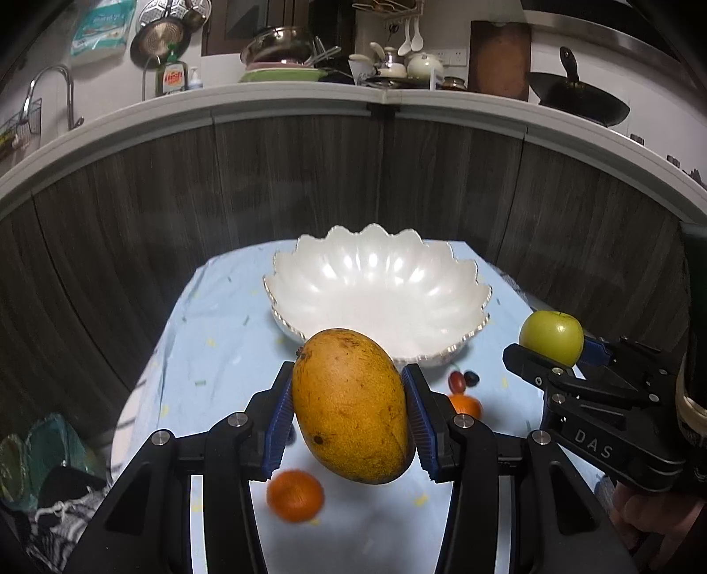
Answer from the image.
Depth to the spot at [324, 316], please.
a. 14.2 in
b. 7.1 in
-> a
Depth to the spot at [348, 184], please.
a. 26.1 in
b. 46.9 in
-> a
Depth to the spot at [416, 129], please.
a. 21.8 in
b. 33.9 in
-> a
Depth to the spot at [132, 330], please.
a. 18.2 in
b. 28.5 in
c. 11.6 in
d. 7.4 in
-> a
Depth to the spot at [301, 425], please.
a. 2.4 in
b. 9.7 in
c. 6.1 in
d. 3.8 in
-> d
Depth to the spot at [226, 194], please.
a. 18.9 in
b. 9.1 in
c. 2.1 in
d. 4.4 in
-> a
